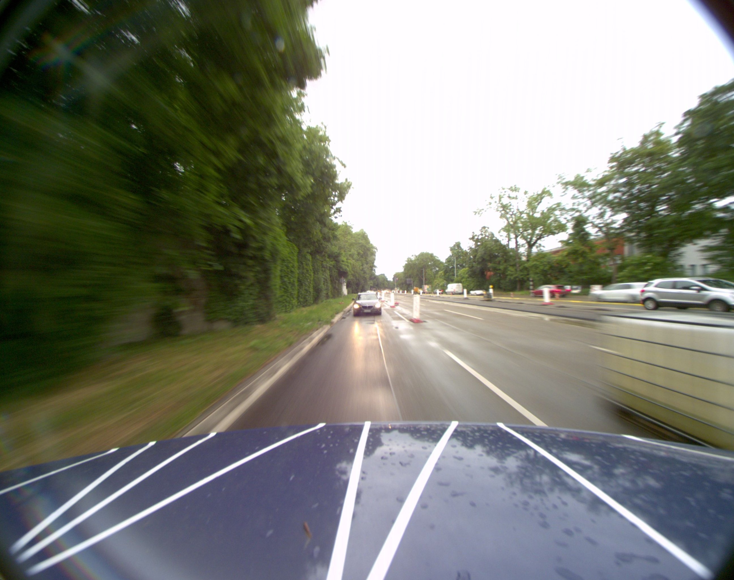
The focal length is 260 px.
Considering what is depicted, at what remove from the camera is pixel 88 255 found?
2.70m

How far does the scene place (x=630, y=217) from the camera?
23919 millimetres

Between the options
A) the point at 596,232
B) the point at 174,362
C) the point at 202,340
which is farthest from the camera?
the point at 596,232

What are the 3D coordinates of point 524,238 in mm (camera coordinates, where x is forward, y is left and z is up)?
(40767, -24683, 8507)

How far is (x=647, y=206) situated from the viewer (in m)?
22.8

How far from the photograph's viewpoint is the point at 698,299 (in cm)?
1133

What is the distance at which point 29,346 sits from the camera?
3.25 m

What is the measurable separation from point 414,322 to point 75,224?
11.2 m

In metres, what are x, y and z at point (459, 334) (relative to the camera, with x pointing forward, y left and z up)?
(9.35, -3.30, -1.52)

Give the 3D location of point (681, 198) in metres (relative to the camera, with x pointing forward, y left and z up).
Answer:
(18.71, -22.71, 6.81)

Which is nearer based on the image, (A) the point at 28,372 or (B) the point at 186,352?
(A) the point at 28,372

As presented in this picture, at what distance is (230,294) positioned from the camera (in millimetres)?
9152

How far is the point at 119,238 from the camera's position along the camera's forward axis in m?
4.23

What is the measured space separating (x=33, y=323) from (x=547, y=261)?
4129 cm

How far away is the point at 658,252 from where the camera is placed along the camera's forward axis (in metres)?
22.7

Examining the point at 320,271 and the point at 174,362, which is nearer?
the point at 174,362

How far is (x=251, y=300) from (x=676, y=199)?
34.5 metres

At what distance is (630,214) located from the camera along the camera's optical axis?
79.4 ft

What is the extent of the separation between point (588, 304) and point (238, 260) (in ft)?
79.2

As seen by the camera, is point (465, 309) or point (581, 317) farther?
point (465, 309)

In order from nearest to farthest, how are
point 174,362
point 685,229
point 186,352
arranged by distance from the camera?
point 174,362
point 186,352
point 685,229

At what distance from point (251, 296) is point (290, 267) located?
18.9ft

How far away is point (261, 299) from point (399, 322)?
22.2 ft
